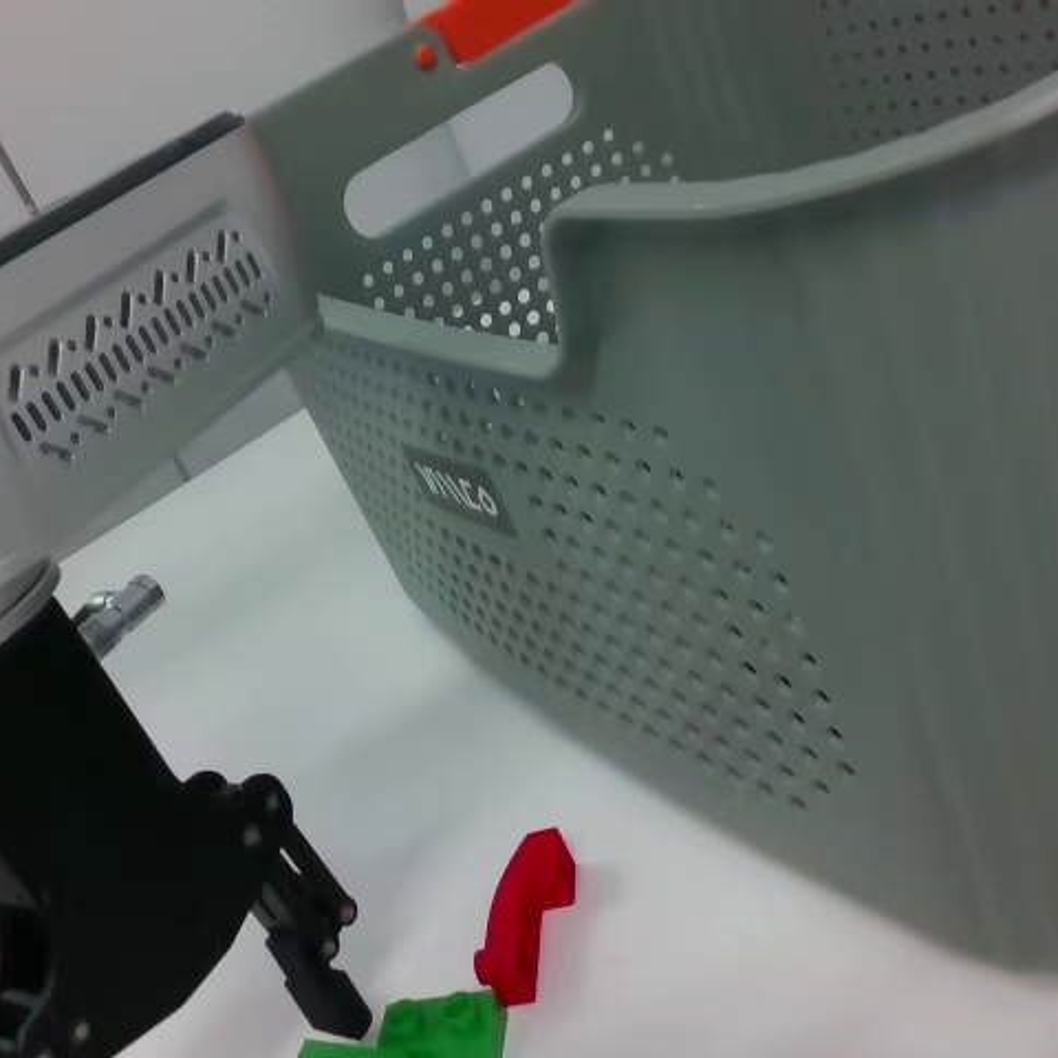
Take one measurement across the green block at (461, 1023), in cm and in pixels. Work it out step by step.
True size ≈ 3.2 cm
Opposite edges: (384, 1023), (505, 1023)
Size in the image = 505 − 384 = 121 px
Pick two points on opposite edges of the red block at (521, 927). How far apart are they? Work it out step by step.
True size ≈ 4.6 cm
Opposite edges: (496, 992), (559, 835)
Size in the image = √((559 − 496)² + (992 − 835)²) = 169 px
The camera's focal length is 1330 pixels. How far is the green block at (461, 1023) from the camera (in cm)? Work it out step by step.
Distance from the camera = focal length × true size / size in the image = 1330 × 3.2 / 121 = 35.2 cm
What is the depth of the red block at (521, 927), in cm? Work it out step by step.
Distance from the camera = focal length × true size / size in the image = 1330 × 4.6 / 169 = 36.2 cm
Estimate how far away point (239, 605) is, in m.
0.616
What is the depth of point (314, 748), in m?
0.493
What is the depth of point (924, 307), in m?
0.206
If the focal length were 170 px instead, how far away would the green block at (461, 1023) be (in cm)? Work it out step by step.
Distance from the camera = focal length × true size / size in the image = 170 × 3.2 / 121 = 4.5 cm
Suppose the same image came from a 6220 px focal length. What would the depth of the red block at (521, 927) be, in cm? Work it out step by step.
Distance from the camera = focal length × true size / size in the image = 6220 × 4.6 / 169 = 169.3 cm
